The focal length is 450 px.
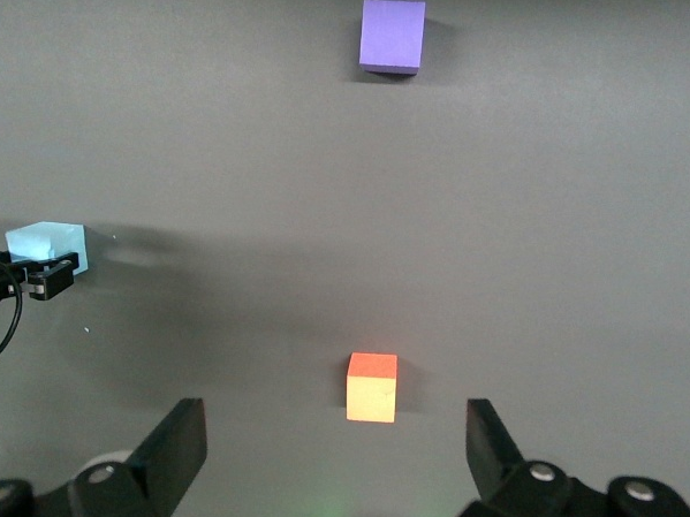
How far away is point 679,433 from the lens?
573mm

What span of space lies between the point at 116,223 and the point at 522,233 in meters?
0.515

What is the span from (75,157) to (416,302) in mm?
472

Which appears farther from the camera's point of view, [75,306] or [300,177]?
[75,306]

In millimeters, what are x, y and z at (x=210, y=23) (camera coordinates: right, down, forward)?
(-153, -268, 507)

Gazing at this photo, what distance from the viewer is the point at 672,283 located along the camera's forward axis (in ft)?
1.712

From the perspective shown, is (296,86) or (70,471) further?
(70,471)

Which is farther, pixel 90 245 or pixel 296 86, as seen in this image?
pixel 90 245

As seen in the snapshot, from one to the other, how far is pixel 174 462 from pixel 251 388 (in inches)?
20.65

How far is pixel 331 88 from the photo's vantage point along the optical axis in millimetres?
510

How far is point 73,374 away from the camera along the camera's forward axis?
66.2cm

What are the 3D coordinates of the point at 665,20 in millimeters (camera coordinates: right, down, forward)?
(333, -248, 451)

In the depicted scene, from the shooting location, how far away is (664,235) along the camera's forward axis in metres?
0.508

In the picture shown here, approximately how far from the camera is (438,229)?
53.9 cm

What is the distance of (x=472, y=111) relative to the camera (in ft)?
1.632

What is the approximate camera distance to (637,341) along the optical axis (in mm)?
546

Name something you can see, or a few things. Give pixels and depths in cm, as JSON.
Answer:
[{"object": "orange block", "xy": [373, 386], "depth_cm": 54.1}, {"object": "blue block", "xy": [53, 244], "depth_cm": 55.1}, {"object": "purple block", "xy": [394, 36], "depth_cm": 43.2}]

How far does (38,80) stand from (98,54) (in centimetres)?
8.7
